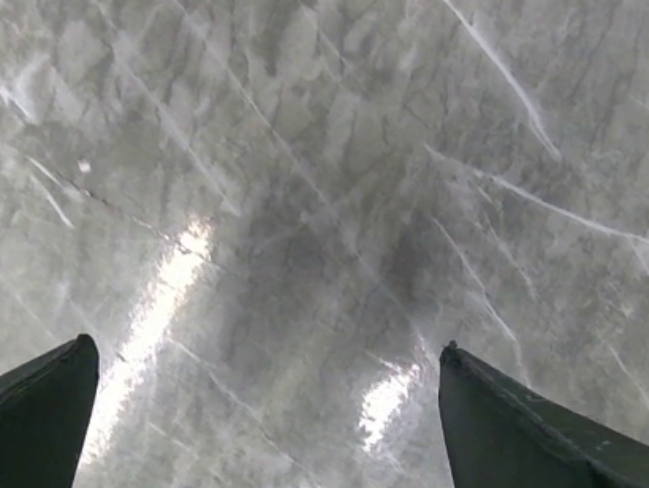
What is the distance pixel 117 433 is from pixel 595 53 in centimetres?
22.8

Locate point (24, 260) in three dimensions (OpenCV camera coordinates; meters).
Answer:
(-0.115, 0.006, 0.231)

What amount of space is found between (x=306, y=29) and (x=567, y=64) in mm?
95

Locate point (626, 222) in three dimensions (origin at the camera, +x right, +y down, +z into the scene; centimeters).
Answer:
(11.1, -0.7, 23.4)

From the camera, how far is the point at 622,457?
83 millimetres

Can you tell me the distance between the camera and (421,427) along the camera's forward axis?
236 mm

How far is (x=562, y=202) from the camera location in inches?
9.17

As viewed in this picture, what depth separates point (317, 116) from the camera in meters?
0.230

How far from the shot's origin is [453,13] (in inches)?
9.01

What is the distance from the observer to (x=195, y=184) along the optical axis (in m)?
0.230

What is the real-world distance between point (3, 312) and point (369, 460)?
0.501ft

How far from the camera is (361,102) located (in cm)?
23.0

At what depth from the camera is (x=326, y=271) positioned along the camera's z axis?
23.3 cm

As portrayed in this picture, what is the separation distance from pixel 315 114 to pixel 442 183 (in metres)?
0.053

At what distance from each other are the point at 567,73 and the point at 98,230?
181 millimetres

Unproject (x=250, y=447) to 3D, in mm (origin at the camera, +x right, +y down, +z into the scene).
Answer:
(-29, 79, 235)

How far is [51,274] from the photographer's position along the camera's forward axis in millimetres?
231

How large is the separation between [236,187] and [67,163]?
0.064 meters
